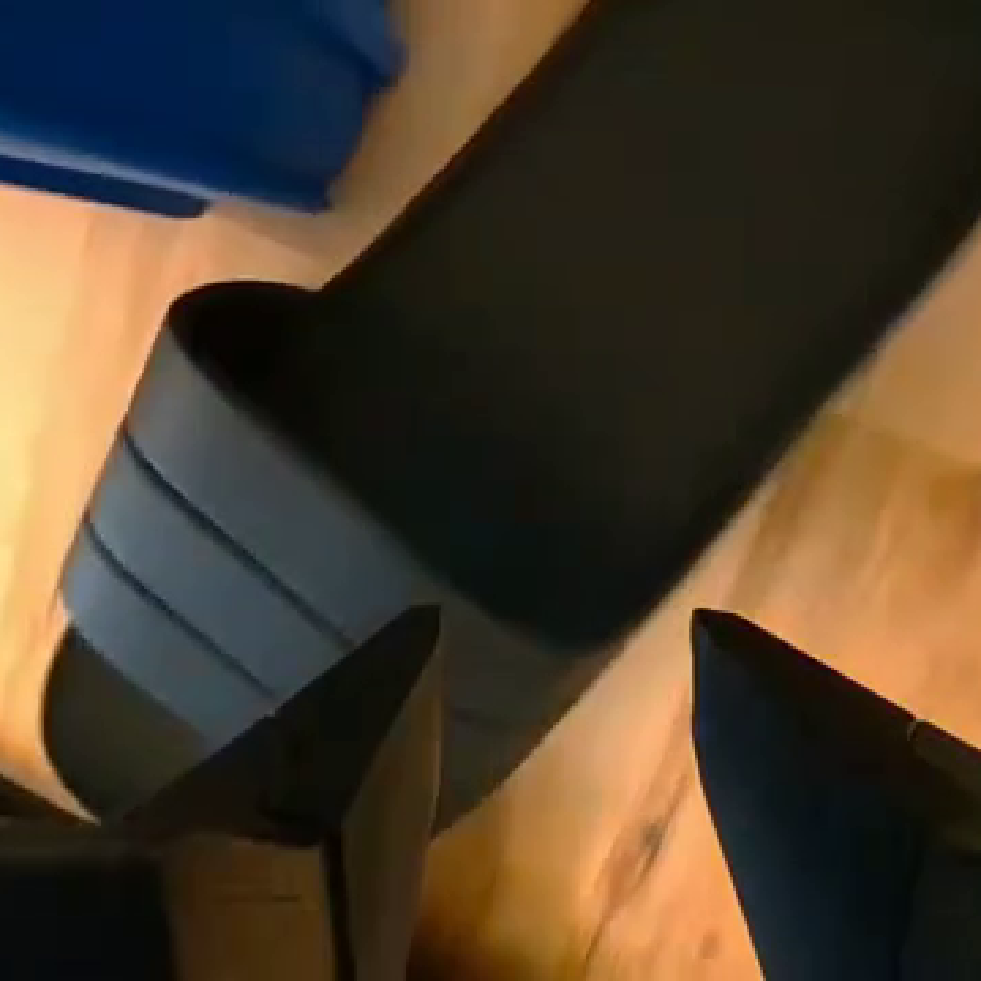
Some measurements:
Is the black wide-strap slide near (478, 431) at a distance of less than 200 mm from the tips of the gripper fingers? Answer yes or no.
Yes.
